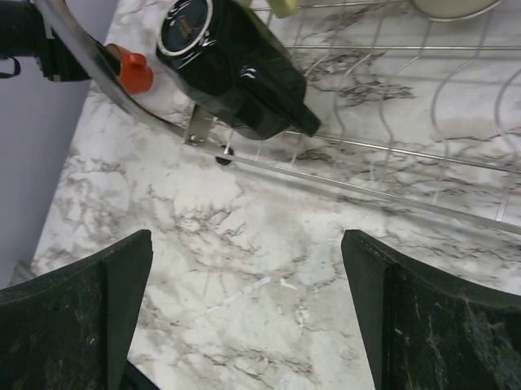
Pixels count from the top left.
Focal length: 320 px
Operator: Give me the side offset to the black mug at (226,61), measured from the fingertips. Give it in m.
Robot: Roughly 0.014 metres to the left for the black mug at (226,61).
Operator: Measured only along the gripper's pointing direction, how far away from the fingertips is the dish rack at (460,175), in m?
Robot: Roughly 0.091 metres.
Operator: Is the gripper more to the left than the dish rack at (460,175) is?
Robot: yes
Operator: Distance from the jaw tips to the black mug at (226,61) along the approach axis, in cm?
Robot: The black mug at (226,61) is 12.0 centimetres ahead.
